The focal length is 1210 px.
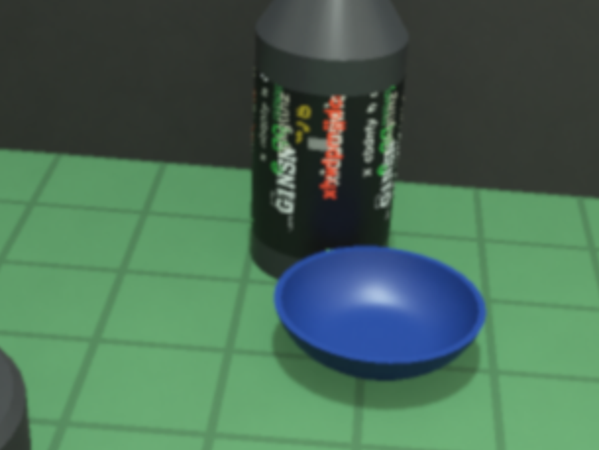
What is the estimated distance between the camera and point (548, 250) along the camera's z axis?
59.5 cm

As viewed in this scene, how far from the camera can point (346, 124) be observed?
1.689 ft

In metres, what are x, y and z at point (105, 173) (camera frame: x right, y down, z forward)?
(-0.101, -0.026, 0.643)

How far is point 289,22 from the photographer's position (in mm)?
507

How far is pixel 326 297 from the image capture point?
0.531 m

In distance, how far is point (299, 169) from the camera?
1.729 feet

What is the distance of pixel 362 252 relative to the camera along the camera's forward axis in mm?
539

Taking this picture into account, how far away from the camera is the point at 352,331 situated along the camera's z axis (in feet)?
1.701

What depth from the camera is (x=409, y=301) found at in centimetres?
53.4

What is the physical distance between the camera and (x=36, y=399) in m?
0.475
